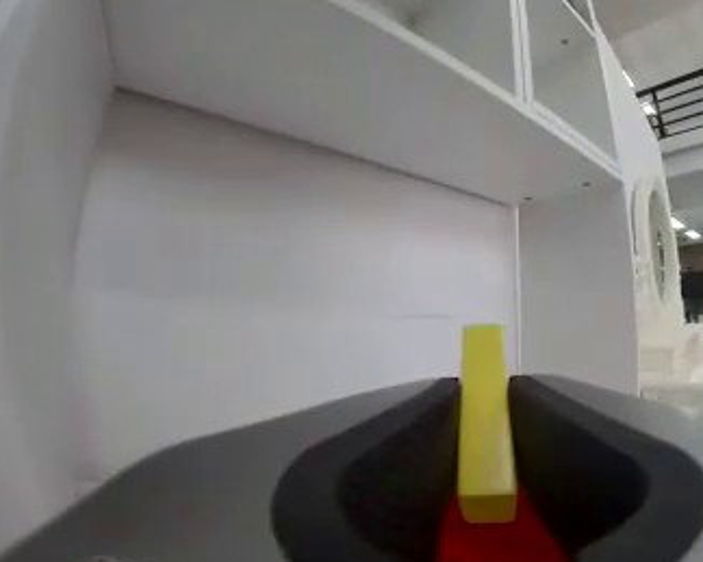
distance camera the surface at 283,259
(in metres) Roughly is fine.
Its depth is about 0.39 metres.

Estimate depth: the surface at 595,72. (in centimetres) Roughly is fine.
Roughly 40 centimetres from the viewpoint.

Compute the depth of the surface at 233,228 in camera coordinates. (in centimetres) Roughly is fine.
Approximately 36 centimetres.

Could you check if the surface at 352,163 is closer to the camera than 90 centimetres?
yes

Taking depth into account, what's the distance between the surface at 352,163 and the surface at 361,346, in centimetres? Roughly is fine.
roughly 24 centimetres

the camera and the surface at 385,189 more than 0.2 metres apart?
yes

